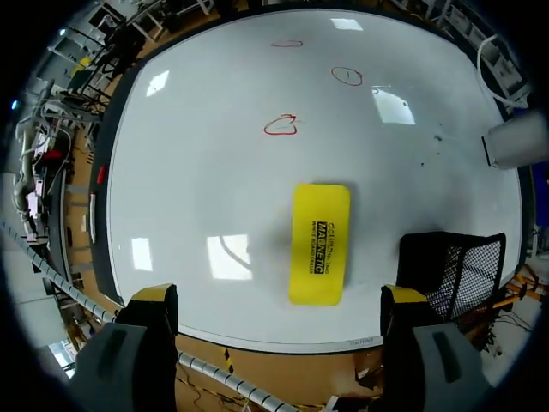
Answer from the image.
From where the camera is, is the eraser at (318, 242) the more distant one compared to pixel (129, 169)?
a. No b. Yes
a. No
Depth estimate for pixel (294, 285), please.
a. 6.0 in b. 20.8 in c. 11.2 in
a. 6.0 in
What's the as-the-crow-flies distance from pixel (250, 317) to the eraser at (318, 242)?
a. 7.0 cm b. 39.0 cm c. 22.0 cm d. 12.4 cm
d. 12.4 cm
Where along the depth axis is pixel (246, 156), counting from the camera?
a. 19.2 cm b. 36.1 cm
a. 19.2 cm
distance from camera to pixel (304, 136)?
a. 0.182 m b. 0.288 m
a. 0.182 m
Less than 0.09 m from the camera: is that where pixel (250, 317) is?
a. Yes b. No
b. No
